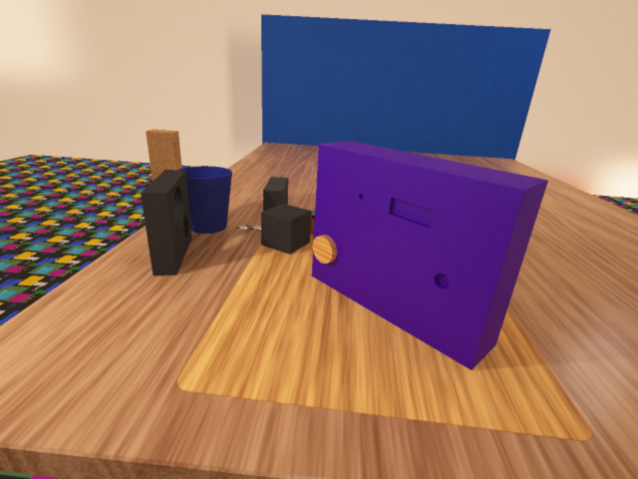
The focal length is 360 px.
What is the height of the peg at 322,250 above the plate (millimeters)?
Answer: 8
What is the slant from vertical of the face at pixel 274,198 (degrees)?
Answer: 0
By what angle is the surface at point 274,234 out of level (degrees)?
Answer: 90
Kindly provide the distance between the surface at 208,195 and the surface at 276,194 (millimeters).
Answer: 129
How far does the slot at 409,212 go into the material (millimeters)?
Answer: 5
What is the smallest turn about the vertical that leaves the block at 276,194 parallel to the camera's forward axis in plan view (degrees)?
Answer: 1
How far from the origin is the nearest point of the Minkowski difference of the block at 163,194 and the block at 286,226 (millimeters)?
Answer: 106
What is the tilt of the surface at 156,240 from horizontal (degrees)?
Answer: 90
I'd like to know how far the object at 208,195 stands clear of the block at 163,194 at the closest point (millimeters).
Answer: 9
